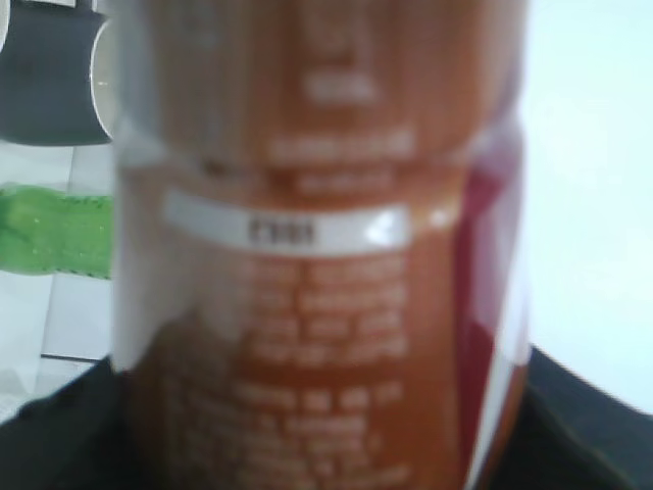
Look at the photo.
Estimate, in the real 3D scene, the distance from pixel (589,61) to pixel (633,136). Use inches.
Just about 3.3 inches.
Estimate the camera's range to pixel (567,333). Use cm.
I'd estimate 50.1 centimeters.
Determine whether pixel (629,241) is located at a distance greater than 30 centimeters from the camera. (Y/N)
Y
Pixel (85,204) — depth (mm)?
The depth is 345 millimeters.
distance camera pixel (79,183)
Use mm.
398 millimeters or so.
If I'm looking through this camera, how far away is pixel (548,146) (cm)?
Approximately 48.4 centimeters.
